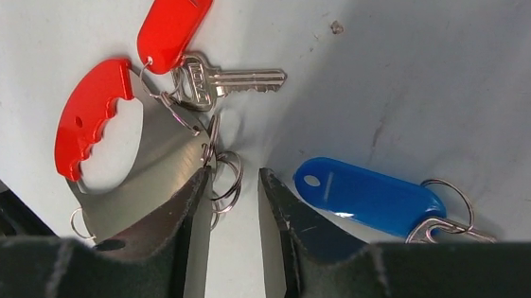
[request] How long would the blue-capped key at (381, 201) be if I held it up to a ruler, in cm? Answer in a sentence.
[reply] Physically, the blue-capped key at (381, 201) is about 4.4 centimetres in length.
